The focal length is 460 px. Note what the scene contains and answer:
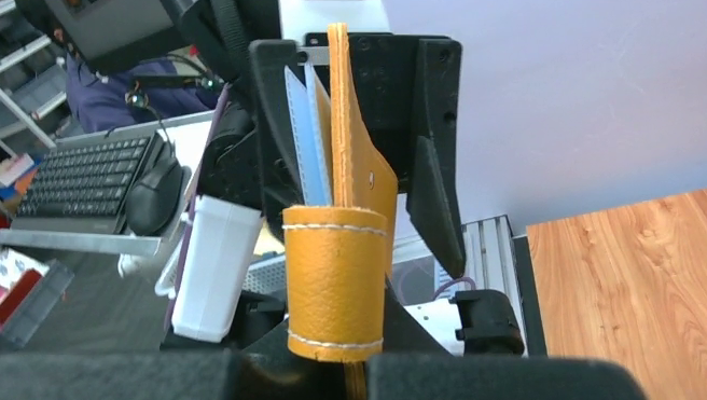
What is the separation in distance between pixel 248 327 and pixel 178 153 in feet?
0.79

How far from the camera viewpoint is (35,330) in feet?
10.07

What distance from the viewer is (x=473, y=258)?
2.477 feet

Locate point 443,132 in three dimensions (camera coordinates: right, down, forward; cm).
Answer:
(4.6, -3.4, 23.4)

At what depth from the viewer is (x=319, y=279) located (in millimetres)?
77

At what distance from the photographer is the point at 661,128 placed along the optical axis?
645mm

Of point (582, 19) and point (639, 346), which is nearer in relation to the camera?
point (639, 346)

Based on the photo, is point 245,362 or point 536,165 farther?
point 536,165

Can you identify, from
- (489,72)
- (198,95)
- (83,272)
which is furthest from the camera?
(83,272)

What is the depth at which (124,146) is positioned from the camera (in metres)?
0.64

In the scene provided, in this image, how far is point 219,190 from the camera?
1.162ft

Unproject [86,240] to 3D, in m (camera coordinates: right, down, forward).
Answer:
(-0.331, 0.052, 0.592)

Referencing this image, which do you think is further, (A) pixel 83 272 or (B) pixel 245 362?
(A) pixel 83 272

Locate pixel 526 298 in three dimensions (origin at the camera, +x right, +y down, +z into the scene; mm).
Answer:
(252, 142, 655)

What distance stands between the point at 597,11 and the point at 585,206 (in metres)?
0.32

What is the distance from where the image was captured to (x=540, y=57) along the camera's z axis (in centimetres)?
61.6

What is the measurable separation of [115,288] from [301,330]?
333.7 centimetres

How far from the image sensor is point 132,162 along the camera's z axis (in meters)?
0.60

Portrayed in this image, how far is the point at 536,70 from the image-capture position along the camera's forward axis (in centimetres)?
62.8

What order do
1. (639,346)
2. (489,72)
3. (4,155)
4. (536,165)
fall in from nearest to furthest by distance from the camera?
(639,346)
(489,72)
(536,165)
(4,155)

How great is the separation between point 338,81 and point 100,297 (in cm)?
340.2

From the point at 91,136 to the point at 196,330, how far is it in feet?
1.48

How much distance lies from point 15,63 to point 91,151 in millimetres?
3996
